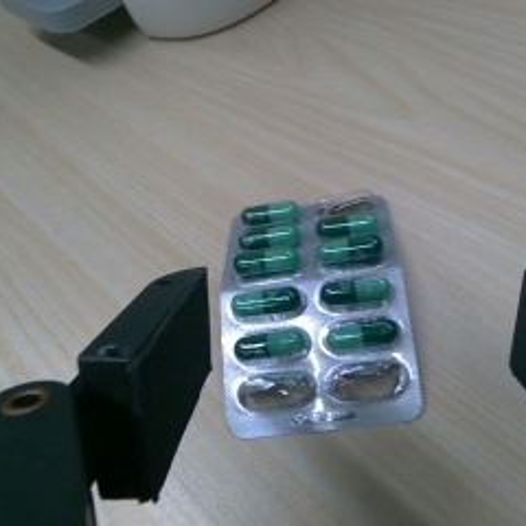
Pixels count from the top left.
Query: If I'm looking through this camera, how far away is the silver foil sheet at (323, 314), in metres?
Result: 0.141 metres.
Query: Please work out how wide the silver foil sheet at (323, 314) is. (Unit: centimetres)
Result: 5.6 centimetres.
